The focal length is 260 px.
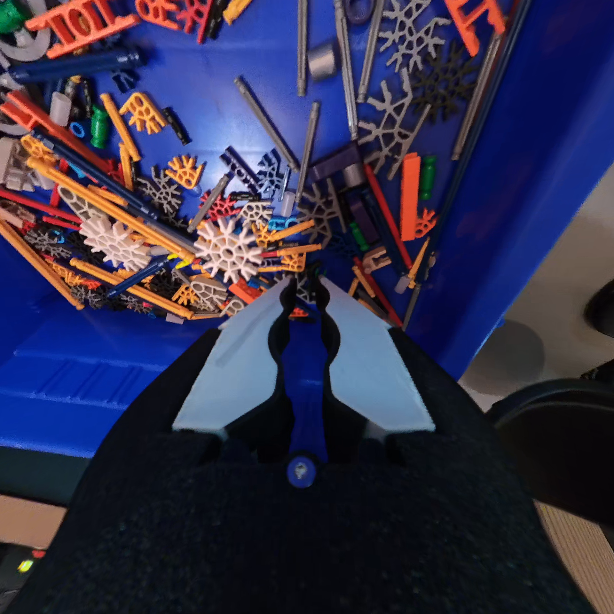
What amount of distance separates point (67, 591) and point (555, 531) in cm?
52.4

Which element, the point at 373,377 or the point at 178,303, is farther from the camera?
the point at 178,303

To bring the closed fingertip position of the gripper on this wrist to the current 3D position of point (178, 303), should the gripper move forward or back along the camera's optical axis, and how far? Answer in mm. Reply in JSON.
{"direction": "forward", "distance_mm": 30}

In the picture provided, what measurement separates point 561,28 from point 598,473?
0.186 metres

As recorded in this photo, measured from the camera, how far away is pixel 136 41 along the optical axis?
10.0cm

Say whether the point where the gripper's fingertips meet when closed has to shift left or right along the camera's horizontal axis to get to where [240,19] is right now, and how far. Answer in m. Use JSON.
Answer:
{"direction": "left", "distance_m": 0.024}

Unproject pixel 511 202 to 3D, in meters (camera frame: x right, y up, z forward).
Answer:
(0.068, 0.034, 0.085)

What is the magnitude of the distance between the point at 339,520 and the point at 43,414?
0.187 m

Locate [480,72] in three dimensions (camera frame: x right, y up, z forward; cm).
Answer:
(6.2, 8.4, 9.2)

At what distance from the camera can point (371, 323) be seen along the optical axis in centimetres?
9.7

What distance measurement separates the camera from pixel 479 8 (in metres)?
0.079

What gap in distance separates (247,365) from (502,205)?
0.102 m

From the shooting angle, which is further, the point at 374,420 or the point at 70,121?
the point at 70,121

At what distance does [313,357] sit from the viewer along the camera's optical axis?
0.553 feet

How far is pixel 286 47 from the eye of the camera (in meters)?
0.096

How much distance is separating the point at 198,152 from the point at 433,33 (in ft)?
0.340

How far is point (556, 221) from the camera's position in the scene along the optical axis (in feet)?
0.260

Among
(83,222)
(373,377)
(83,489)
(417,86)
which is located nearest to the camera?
(83,489)

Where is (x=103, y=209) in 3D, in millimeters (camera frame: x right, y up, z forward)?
(-109, 52, 137)

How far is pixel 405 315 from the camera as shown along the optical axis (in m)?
0.169

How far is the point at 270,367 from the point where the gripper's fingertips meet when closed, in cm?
8.1

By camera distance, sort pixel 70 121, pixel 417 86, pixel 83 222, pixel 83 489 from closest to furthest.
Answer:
1. pixel 83 489
2. pixel 417 86
3. pixel 70 121
4. pixel 83 222

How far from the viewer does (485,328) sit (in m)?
0.111

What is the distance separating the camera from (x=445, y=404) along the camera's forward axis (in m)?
0.068

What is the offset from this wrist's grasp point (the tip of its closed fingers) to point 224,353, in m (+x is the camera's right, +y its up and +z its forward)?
(-0.027, -0.031, -0.067)

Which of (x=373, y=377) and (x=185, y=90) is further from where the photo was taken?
(x=185, y=90)

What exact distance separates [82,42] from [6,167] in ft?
0.248
